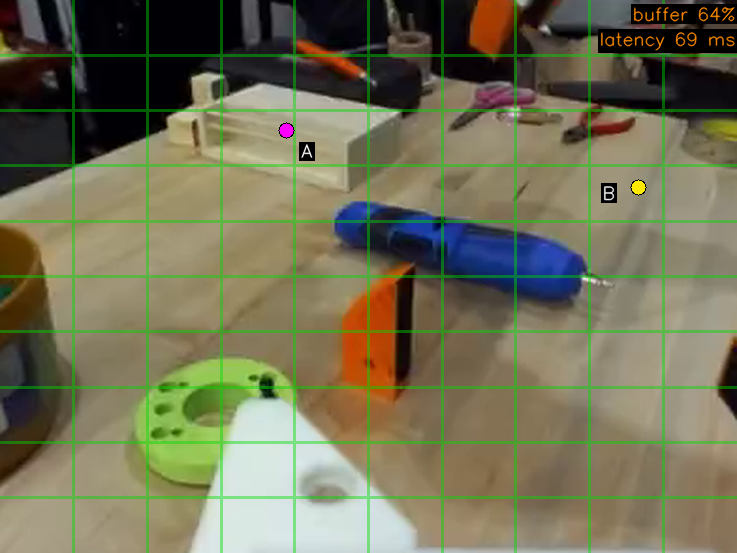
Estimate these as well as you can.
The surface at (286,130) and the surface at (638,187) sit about 14.4 inches from each other.
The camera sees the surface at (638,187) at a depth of 27.6 inches.
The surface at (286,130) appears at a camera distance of 27.7 inches.
